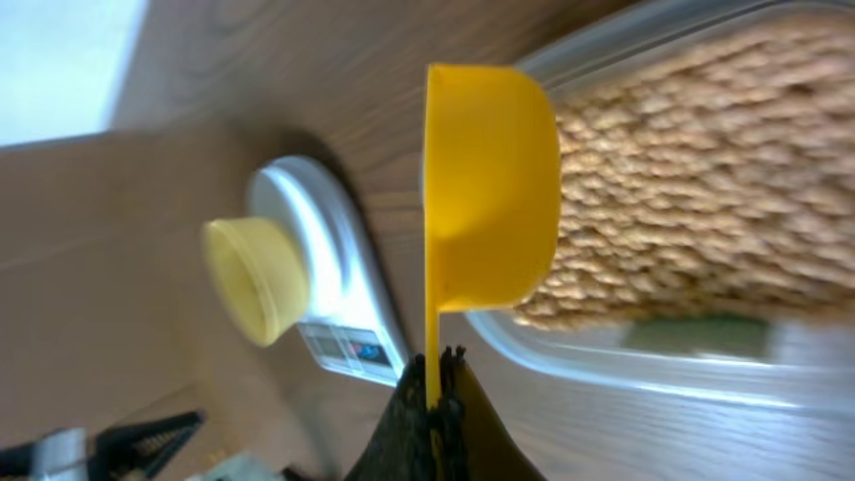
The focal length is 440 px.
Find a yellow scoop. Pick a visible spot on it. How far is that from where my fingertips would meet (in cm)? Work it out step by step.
Where the fingertips would meet: at (422, 397), depth ≈ 9.5 cm
Yellow scoop: at (490, 140), depth ≈ 9.9 cm
Forward = object depth - fingertip depth = 9.9 - 9.5 = 0.4 cm
Right of the fingertips ≈ 1.6 cm
Down from the fingertips ≈ -5.7 cm
Straight-line distance = sqrt(forward^2 + right^2 + down^2) = sqrt(0.4^2 + 1.6^2 + (-5.7)^2) = 5.9 cm
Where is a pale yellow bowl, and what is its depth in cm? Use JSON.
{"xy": [257, 266], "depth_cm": 34.0}
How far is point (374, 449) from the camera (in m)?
0.063
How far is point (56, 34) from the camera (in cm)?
55.1
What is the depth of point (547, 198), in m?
0.099
